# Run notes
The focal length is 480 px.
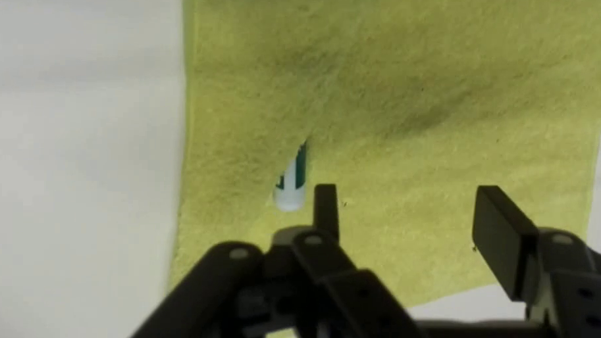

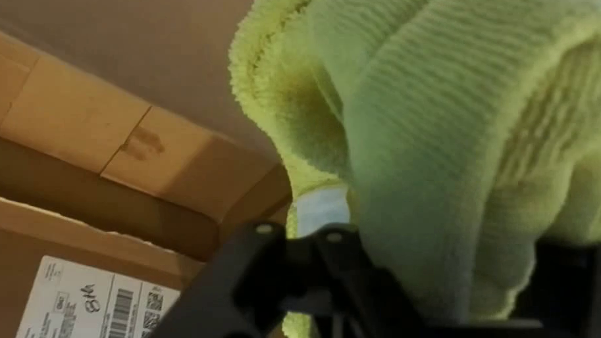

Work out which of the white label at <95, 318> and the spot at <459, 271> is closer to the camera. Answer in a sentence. In the depth comparison of the white label at <95, 318> and the spot at <459, 271>, the closer one is the spot at <459, 271>.
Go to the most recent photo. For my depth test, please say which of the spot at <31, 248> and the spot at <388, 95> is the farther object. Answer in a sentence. Between the spot at <31, 248> and the spot at <388, 95>, the object deeper in the scene is the spot at <31, 248>.
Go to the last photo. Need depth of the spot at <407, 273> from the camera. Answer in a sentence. The distance between the lens and the spot at <407, 273> is 11 cm.
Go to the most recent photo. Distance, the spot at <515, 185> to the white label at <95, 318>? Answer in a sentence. In the real scene, the spot at <515, 185> and the white label at <95, 318> are separated by 45 cm, point to point.
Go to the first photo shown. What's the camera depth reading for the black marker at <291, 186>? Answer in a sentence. The camera is separated from the black marker at <291, 186> by 27 cm.
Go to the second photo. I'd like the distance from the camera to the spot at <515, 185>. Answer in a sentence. Looking through the camera, the spot at <515, 185> is about 10 cm away.
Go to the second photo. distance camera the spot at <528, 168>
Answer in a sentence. The picture puts the spot at <528, 168> at a depth of 9 cm.
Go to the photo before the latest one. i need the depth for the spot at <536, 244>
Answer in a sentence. The spot at <536, 244> sits 12 cm from the camera.
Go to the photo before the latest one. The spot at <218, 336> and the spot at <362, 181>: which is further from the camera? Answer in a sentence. Of the two, the spot at <218, 336> and the spot at <362, 181>, the farther is the spot at <362, 181>.
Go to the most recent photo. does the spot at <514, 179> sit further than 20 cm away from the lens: no
